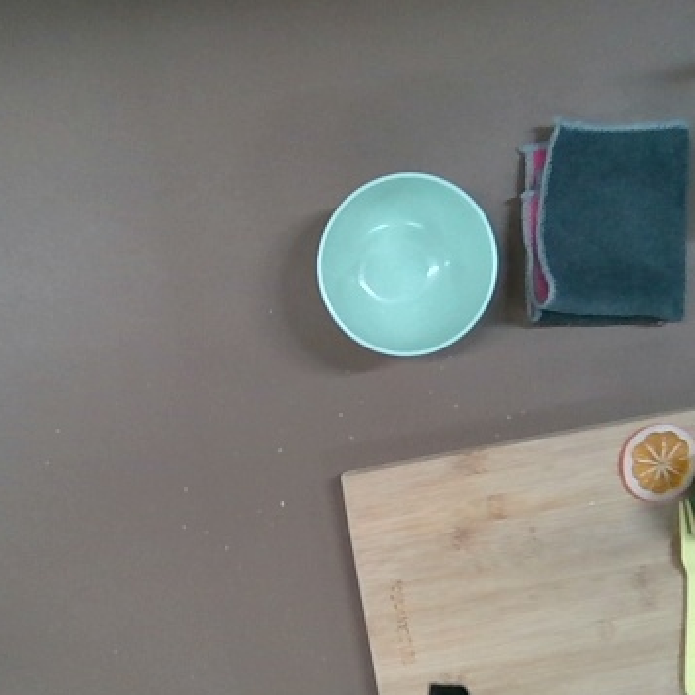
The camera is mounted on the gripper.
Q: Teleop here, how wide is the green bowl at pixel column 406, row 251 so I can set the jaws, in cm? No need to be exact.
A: Something like 12 centimetres.
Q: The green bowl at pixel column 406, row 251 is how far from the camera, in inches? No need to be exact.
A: It's 21 inches away.
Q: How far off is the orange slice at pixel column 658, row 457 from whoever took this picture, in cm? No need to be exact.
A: Roughly 55 centimetres from the viewpoint.
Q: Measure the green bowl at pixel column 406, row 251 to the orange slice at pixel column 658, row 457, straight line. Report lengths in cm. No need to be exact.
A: About 24 centimetres, straight-line.
